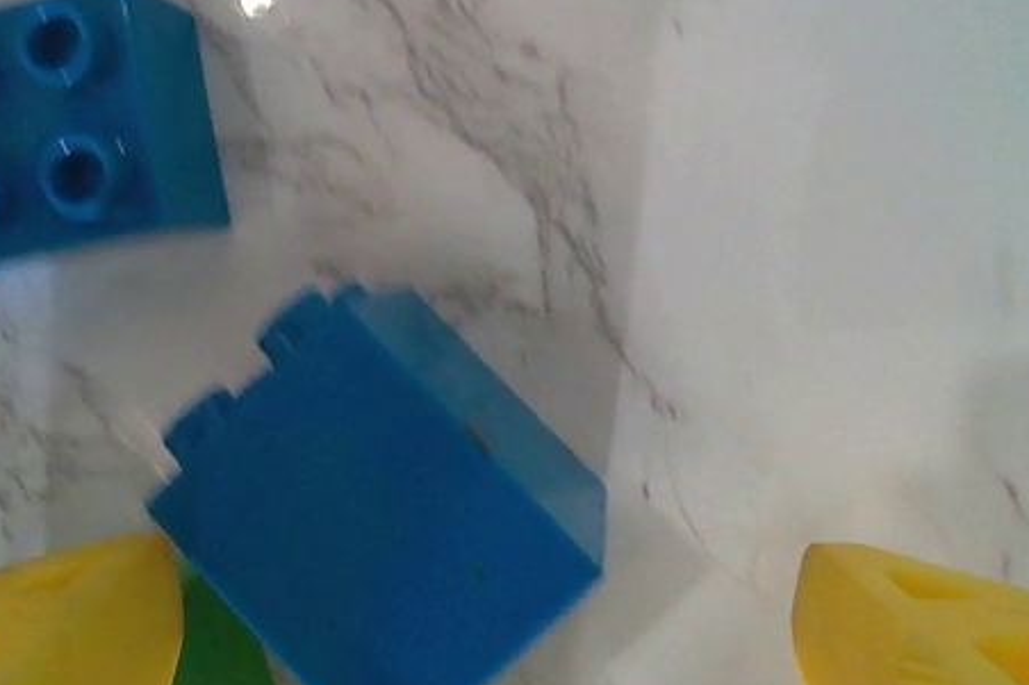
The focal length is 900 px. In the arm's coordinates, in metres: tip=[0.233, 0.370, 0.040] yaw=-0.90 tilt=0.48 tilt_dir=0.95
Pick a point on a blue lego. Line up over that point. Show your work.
Blue lego: pixel (388, 517)
Going straight down, the gripper lands at: (488, 587)
Offset right in the picture ~ -0.009 m
Offset up in the picture ~ 0.007 m
Picture right, in the arm's axes = (cos(yaw), sin(yaw)) = (cos(-0.90), sin(-0.90)) = (0.622, -0.783)
Picture up, in the arm's axes = (-sin(yaw), cos(yaw)) = (0.783, 0.622)
Move = offset right * picture right + offset up * picture up = -0.009 * (0.622, -0.783) + 0.007 * (0.783, 0.622) = (0.000, 0.011) m
Target = tip + move = (0.233, 0.370) + (0.000, 0.011) = (0.233, 0.381) m
Distance to move = sqrt(0.000**2 + 0.011**2) = 0.011 m
Already lined up (within 0.02 m)? 0.011 < 0.02, so yes
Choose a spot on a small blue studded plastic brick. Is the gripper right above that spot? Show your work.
Small blue studded plastic brick: pixel (39, 126)
Going straight down, the gripper lands at: (488, 587)
Offset right in the picture ~ -0.054 m
Offset up in the picture ~ 0.051 m
Picture right, in the arm's axes = (cos(yaw), sin(yaw)) = (cos(-0.90), sin(-0.90)) = (0.622, -0.783)
Picture up, in the arm's axes = (-sin(yaw), cos(yaw)) = (0.783, 0.622)
Move = offset right * picture right + offset up * picture up = -0.054 * (0.622, -0.783) + 0.051 * (0.783, 0.622) = (0.006, 0.074) m
Target = tip + move = (0.233, 0.370) + (0.006, 0.074) = (0.239, 0.444) m
Distance to move = sqrt(0.006**2 + 0.074**2) = 0.074 m
Lined up (within 0.02 m)? 0.074 >= 0.02, so no
